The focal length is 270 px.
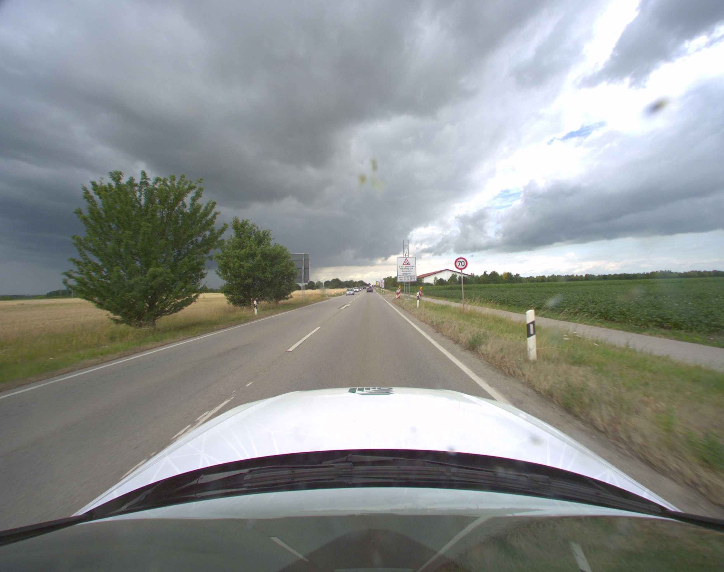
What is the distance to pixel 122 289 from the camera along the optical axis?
9843mm

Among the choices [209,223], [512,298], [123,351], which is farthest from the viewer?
[512,298]

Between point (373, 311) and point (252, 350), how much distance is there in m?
10.3

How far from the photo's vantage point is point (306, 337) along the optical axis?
8177 mm

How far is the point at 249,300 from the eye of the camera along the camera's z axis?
67.8 feet

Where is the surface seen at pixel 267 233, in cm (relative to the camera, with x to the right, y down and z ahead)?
(-802, -408, 2189)

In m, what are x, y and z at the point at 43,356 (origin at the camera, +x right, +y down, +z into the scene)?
(-9.35, 2.05, 7.82)

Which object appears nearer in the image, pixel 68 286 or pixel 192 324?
pixel 68 286

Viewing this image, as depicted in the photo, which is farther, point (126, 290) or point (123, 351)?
point (126, 290)

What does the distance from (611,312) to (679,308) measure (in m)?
1.84

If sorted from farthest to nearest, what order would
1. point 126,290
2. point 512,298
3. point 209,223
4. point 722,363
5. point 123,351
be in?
1. point 512,298
2. point 209,223
3. point 126,290
4. point 123,351
5. point 722,363

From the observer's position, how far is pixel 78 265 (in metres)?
10.1

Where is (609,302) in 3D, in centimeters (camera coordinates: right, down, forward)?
(1190, 88, 1330)

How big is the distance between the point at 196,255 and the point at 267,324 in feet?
14.9

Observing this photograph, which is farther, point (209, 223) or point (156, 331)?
point (209, 223)

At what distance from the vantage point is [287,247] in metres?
21.7

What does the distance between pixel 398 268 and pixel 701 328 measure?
21.2 meters

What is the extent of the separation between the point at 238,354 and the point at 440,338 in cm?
525

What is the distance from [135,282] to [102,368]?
4855 millimetres

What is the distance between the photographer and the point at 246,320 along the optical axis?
13949mm

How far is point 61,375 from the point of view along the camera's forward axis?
5333mm

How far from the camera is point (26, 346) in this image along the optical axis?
855cm

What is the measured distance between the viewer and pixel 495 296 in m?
21.3
